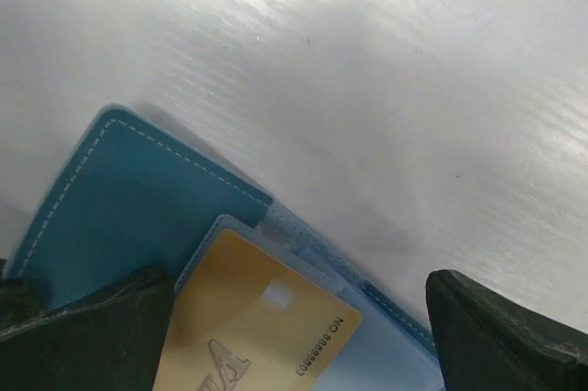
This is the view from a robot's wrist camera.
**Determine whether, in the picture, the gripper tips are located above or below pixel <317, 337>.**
above

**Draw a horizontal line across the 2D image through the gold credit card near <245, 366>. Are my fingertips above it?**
yes

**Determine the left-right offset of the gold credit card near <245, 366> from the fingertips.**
1.8 cm to the left

